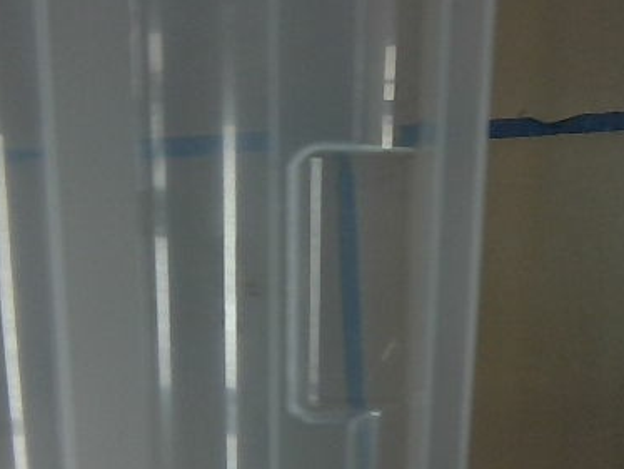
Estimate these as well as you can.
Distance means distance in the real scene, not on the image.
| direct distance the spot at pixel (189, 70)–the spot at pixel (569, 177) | 20.9 cm. |
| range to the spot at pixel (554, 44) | 39.2 cm. |
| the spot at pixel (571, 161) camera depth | 40.7 cm. |
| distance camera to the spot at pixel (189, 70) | 40.0 cm. |
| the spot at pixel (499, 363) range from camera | 43.6 cm. |
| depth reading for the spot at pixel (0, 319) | 43.1 cm. |
